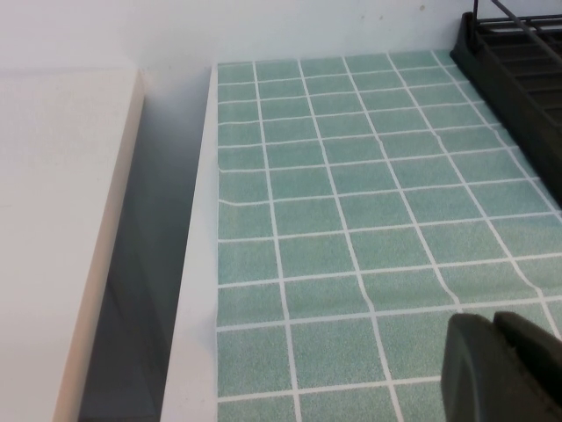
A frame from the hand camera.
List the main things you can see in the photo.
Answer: Green tiled surface, white surface, black slatted object, dark gripper
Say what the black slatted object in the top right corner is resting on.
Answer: The black slatted object is on the green tiled surface.
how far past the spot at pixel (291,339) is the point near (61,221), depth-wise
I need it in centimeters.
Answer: about 8.9 centimeters
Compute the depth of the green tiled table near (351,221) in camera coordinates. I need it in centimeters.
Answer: about 38.2 centimeters
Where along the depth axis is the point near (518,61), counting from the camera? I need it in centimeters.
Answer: about 52.2 centimeters
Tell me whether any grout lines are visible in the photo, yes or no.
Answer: Yes, there are.
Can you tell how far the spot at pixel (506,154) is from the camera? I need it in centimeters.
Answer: about 44.0 centimeters
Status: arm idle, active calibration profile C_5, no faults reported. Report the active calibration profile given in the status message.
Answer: The active calibration profile is C_5.
